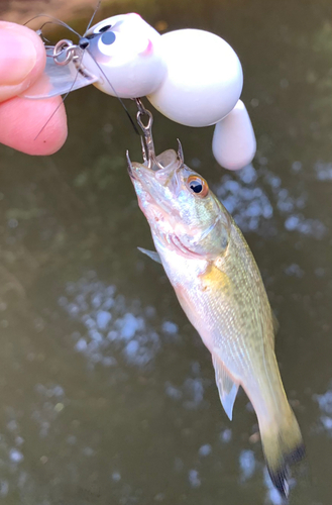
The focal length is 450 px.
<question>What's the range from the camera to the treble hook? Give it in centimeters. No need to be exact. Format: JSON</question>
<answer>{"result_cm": 13}</answer>
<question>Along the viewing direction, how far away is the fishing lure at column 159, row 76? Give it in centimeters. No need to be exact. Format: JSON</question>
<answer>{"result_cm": 12}</answer>
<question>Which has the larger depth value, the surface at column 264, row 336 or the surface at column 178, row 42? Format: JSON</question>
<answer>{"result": "surface at column 264, row 336"}</answer>
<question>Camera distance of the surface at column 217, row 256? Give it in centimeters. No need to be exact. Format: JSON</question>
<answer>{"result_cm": 14}</answer>
